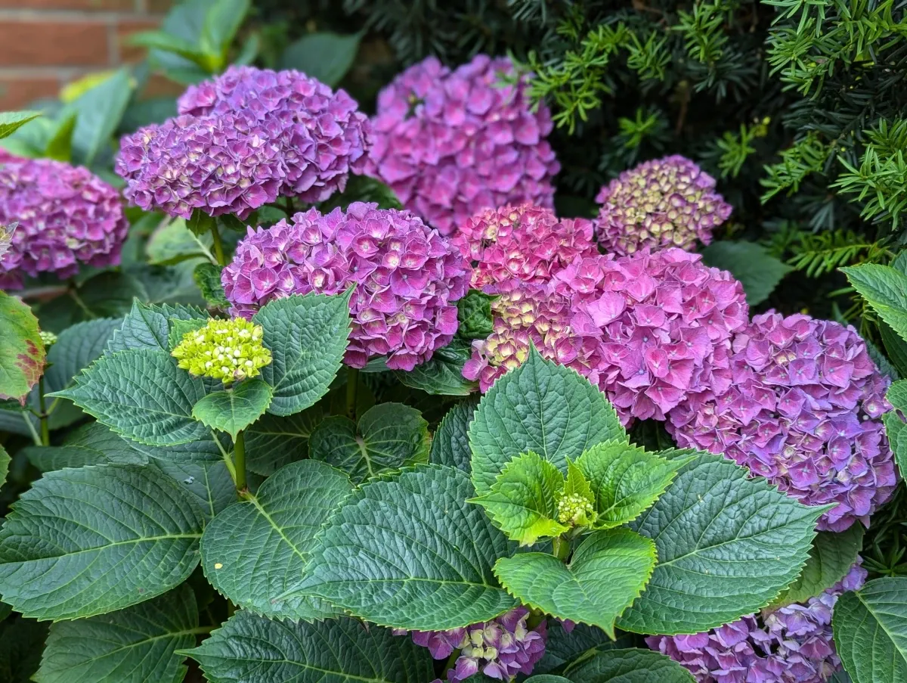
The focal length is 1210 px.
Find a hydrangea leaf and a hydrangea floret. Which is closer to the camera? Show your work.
Hydrangea leaf: pixel (400, 557), depth ≈ 68.2 cm
Hydrangea floret: pixel (362, 262), depth ≈ 76.1 cm
Comparison: 68.2 < 76.1
Closer: hydrangea leaf
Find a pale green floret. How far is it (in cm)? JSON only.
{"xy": [223, 351], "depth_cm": 71.4}
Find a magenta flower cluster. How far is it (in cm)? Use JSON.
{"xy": [246, 144], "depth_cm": 82.6}
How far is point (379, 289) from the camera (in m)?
0.76
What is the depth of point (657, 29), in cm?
97.8
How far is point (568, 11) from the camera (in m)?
1.00
